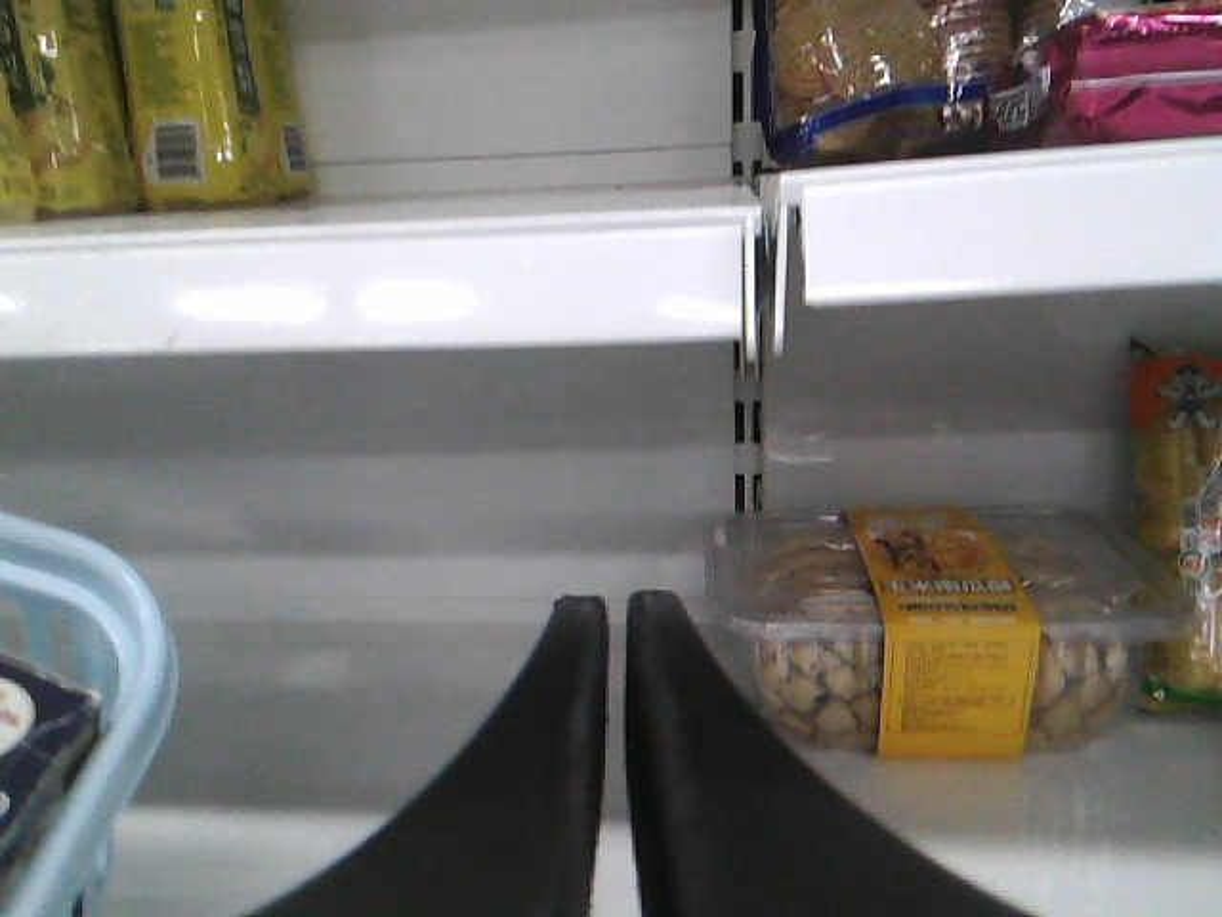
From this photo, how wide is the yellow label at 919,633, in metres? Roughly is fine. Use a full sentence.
The yellow label at 919,633 measures 0.07 metres across.
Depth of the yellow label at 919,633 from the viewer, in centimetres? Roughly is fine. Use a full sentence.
The yellow label at 919,633 sits 45 centimetres from the camera.
